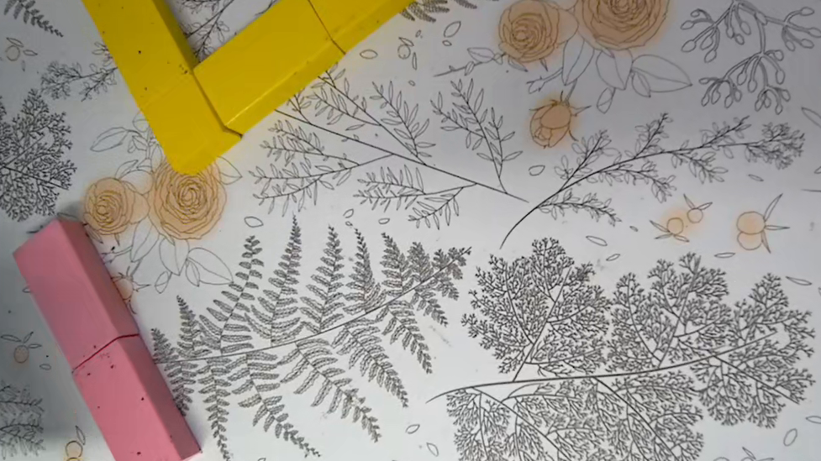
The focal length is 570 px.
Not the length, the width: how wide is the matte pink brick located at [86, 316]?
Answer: The width of the matte pink brick located at [86, 316] is 1.4 inches.
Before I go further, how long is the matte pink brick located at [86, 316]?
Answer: The longest measurement of the matte pink brick located at [86, 316] is around 2.4 inches.
